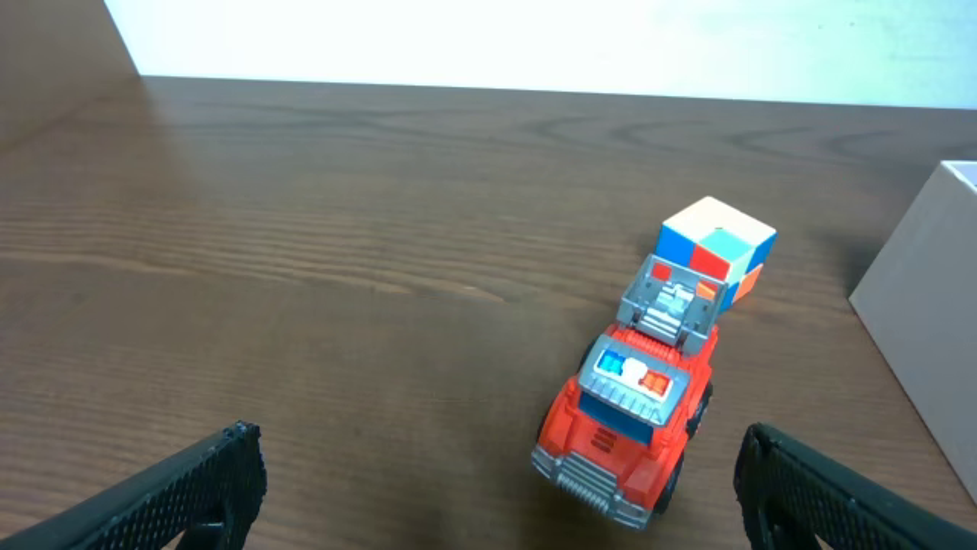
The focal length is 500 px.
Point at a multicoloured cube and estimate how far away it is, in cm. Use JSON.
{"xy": [713, 239], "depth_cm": 29.4}
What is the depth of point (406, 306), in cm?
32.7
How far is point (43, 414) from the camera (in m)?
0.268
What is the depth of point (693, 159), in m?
0.462
